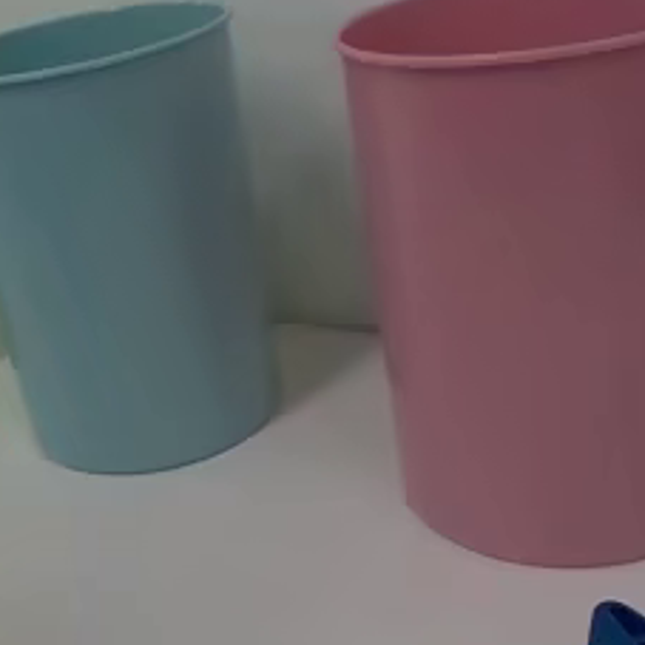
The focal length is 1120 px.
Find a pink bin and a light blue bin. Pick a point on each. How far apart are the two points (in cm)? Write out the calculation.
Pink bin: at (555, 214), depth ≈ 41.2 cm
Light blue bin: at (109, 206), depth ≈ 53.8 cm
Offset across the image ≈ 17.2 cm
Depth offset = 53.8 − 41.2 = 12.6 cm
Distance = √(offset across the image² + depth offset²) = √(17.2² + 12.6²) = 21.3 cm
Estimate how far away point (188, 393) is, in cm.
58.8
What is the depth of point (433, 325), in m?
0.46
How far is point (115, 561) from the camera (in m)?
0.54
